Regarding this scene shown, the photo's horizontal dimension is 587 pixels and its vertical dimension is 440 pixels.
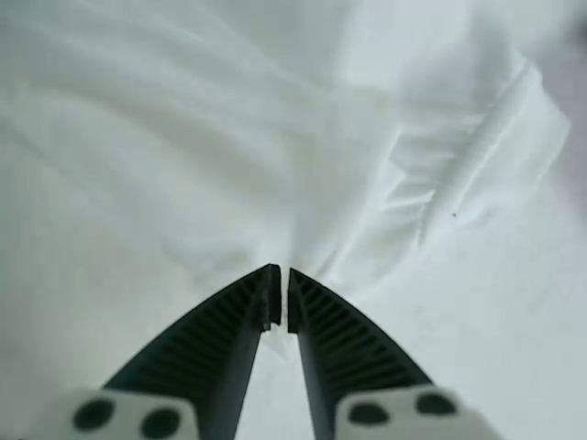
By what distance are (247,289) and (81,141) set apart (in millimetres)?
81

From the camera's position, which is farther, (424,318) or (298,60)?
(424,318)

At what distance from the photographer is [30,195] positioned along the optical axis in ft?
0.490

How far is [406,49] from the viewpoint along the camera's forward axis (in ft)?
0.450

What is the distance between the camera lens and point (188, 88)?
13.8 centimetres

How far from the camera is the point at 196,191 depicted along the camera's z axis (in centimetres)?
15.1

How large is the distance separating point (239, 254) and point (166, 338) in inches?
2.64

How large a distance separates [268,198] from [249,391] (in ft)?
0.300

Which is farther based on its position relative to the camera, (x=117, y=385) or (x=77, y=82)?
(x=77, y=82)

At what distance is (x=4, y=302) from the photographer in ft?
0.538

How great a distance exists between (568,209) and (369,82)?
9.0cm

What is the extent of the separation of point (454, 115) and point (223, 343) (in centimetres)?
10.7

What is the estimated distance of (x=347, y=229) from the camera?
0.152 meters

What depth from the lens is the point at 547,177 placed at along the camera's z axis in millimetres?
152

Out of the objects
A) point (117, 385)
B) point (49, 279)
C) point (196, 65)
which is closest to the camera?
point (117, 385)

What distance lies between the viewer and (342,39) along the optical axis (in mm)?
134

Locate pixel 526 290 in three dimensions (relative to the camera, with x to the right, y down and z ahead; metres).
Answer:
(0.090, 0.028, 0.169)

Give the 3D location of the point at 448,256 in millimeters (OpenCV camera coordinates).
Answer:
(57, 14, 163)

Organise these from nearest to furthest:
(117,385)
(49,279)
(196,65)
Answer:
(117,385) → (196,65) → (49,279)

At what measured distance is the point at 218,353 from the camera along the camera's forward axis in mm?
93

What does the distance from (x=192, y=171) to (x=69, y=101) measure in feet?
0.149

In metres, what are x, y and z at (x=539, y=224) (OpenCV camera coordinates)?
(0.090, 0.001, 0.159)
